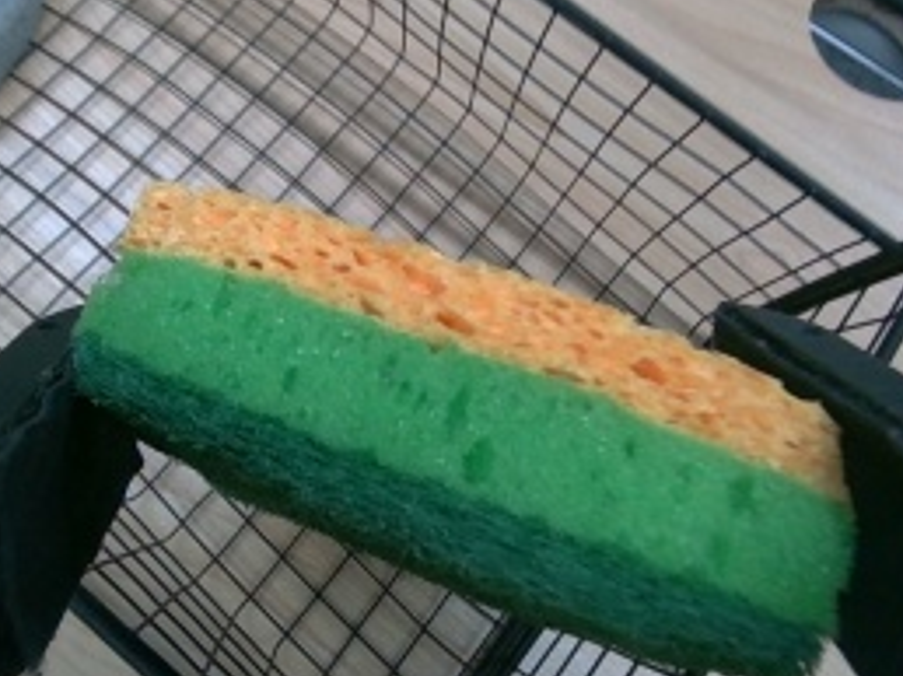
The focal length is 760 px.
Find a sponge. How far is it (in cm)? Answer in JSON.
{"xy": [407, 397], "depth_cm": 6.4}
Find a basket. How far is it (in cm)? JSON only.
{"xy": [302, 50], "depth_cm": 23.6}
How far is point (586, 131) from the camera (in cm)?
23.3
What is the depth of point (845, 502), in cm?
6.4
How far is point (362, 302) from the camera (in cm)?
6.7
